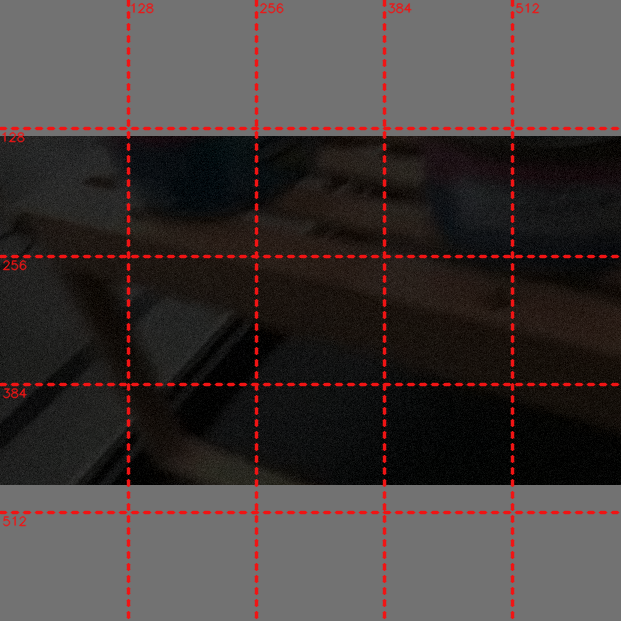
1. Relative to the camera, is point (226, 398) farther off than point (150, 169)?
yes
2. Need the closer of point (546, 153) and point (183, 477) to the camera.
point (546, 153)
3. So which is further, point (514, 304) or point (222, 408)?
point (222, 408)
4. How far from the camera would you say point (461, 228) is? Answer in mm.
approx. 216 mm
